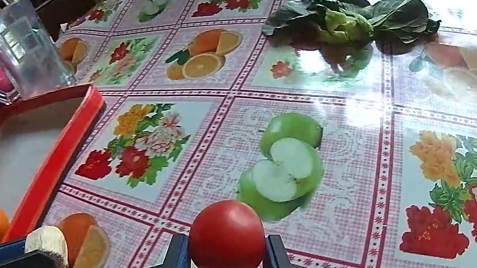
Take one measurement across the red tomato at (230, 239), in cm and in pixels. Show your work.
True size ≈ 3.0 cm
Edge pixels: (188, 239), (264, 239)
Size in pixels = 264 - 188 = 76 px
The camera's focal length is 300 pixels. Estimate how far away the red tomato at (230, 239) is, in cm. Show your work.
Distance from the camera = focal length × true size / size in pixels = 300 × 3.0 / 76 = 11.8 cm
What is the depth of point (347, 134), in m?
0.19
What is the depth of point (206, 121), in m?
0.23
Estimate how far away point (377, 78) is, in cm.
21.3
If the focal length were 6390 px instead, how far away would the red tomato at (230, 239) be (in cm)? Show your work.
Distance from the camera = focal length × true size / size in pixels = 6390 × 3.0 / 76 = 252.2 cm
